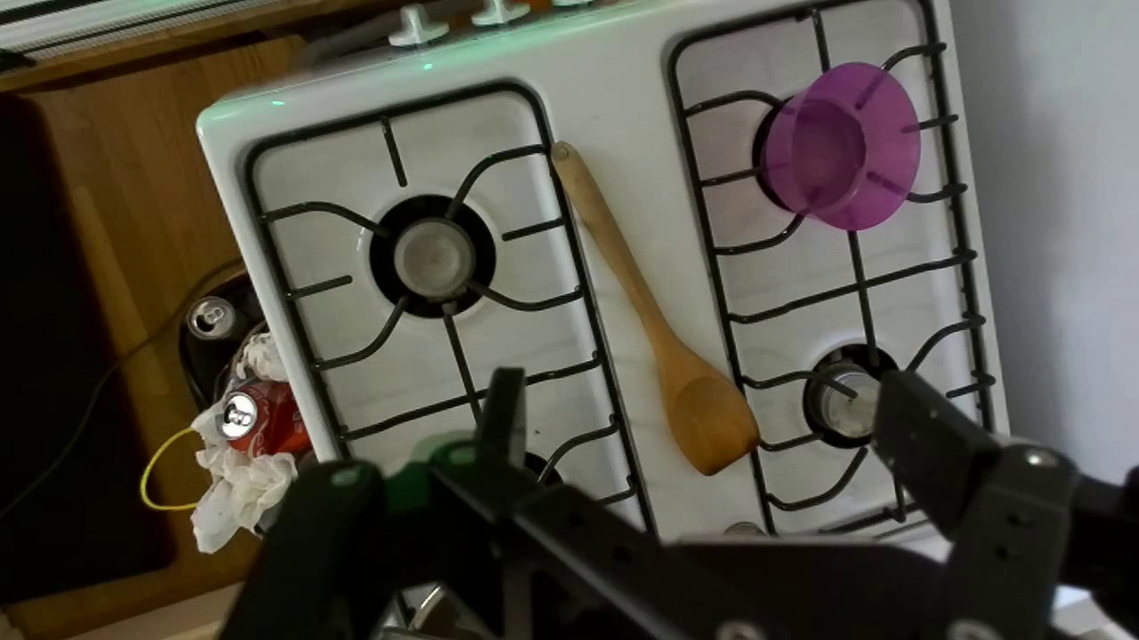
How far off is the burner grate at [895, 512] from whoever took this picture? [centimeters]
Close to 61.0 cm.
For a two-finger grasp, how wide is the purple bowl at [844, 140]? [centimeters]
Looks like 12.1 cm.
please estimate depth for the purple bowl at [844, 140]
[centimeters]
About 53.2 cm.
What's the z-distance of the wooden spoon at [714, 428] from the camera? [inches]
21.9 in from the camera.
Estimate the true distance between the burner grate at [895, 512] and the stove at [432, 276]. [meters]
Roughly 0.474 m in a straight line.
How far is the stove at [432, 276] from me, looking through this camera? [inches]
The camera is 20.7 in from the stove at [432, 276].
